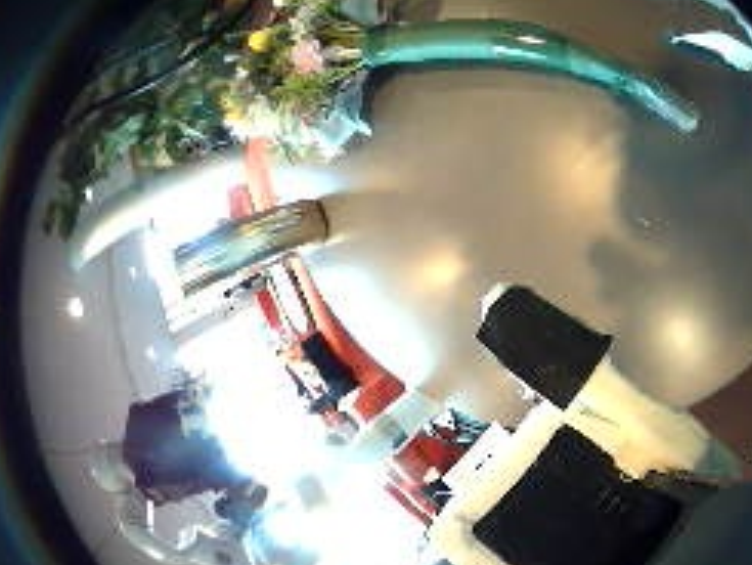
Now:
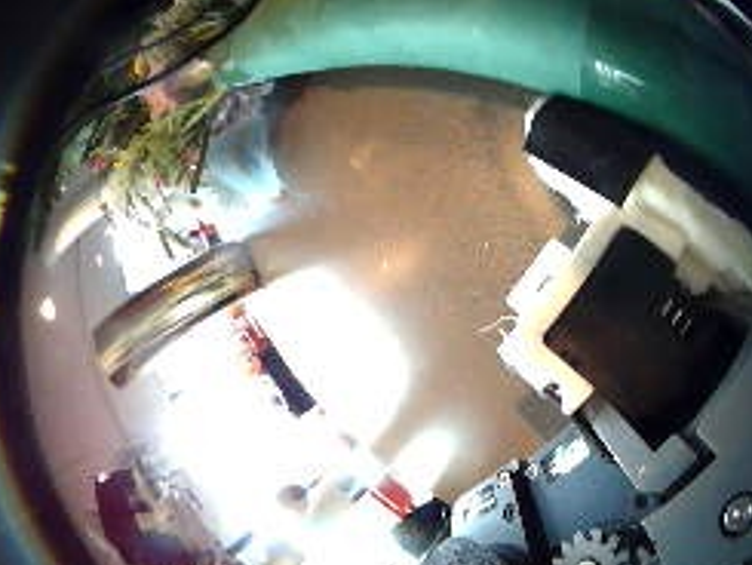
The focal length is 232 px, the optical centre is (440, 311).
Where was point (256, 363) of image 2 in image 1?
[298, 351]
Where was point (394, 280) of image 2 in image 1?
[452, 150]
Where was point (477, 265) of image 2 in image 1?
[490, 123]
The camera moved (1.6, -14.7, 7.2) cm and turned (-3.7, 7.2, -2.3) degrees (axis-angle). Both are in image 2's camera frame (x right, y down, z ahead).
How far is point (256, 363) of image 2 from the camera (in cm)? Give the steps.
Match in image 1: (298, 351)
Lens distortion: too large to triangulate
Estimated depth ≈ 91.7 cm
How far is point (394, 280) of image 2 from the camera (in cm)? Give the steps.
Match in image 1: (452, 150)
Lens distortion: too large to triangulate
Estimated depth ≈ 10.8 cm
